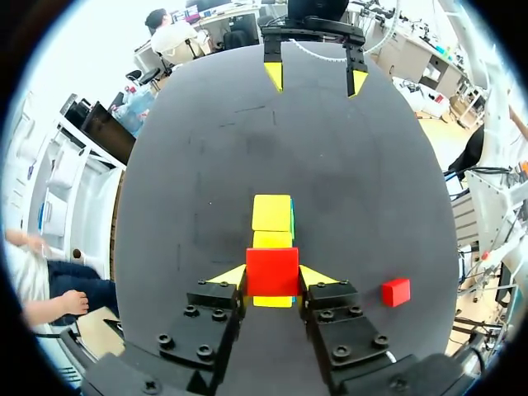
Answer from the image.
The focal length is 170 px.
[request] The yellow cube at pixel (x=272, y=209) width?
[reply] ~3.2 cm.
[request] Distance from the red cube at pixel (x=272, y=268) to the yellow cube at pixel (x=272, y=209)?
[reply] ~5.5 cm.
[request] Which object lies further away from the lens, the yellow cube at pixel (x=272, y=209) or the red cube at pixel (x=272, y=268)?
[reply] The yellow cube.
